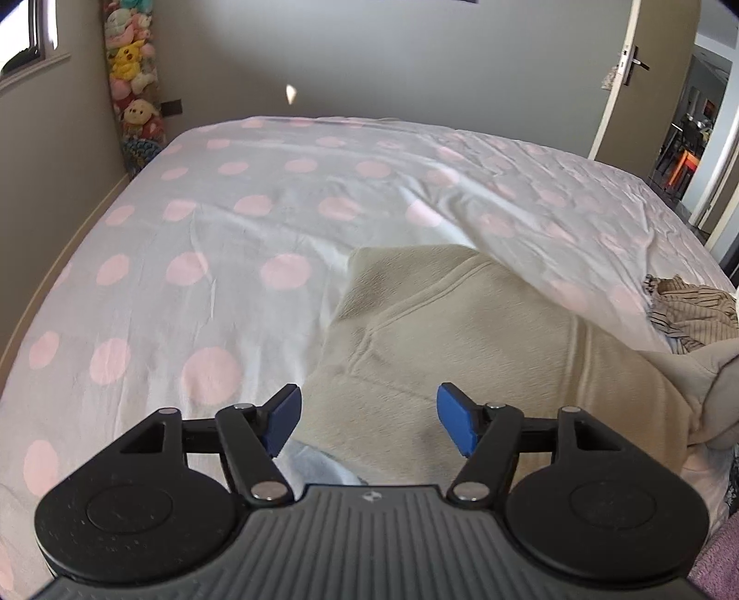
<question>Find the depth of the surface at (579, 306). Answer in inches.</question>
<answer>17.7 in</answer>
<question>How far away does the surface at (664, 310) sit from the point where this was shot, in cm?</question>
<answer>43.7 cm</answer>
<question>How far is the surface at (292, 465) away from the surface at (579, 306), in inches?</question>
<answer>17.5 in</answer>
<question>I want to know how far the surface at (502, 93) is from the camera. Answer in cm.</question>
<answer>148.4 cm</answer>
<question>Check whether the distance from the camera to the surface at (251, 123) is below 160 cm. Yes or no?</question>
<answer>yes</answer>
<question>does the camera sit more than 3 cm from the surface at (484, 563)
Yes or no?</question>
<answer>yes</answer>
